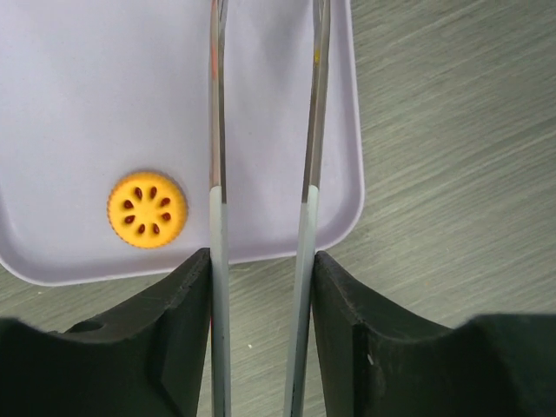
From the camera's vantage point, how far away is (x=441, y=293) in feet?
0.817

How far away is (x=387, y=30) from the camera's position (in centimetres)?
21.7

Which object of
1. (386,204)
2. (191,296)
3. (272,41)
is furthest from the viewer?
(386,204)

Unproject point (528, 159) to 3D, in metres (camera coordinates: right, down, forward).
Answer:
(0.156, -0.031, 0.236)

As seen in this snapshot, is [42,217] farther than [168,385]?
Yes

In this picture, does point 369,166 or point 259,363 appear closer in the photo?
point 369,166

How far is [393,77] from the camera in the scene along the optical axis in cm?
22.2

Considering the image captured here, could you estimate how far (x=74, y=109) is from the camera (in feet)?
0.694

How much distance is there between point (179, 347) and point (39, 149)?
184 millimetres

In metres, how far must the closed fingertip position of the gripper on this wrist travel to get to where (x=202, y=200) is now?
0.089

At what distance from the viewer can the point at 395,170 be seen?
9.13 inches

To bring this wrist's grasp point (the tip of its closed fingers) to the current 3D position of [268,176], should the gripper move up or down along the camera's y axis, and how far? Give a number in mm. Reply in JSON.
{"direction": "up", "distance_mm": 39}

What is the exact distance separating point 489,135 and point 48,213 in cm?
27.2

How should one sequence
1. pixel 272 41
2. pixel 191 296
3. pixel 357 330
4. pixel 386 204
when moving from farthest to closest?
1. pixel 386 204
2. pixel 272 41
3. pixel 191 296
4. pixel 357 330

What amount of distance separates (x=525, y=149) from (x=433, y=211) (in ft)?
0.221

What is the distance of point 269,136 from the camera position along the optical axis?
22.1cm

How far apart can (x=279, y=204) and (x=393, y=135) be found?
8.0 cm

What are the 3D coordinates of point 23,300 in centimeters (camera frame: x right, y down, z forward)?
(-16.2, 5.9, 23.3)

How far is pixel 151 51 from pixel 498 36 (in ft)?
0.656

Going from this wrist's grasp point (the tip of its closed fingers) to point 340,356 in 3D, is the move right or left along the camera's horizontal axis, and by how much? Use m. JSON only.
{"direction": "right", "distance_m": 0.021}

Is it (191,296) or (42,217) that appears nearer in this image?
(191,296)

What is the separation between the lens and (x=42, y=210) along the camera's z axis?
0.722 feet

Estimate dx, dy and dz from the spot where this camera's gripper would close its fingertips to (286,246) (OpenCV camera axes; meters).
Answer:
(0.012, 0.003, 0.083)

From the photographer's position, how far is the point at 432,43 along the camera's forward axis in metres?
0.220

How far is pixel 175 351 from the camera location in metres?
0.084

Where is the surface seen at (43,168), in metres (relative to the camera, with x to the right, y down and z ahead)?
(-0.138, -0.024, 0.216)
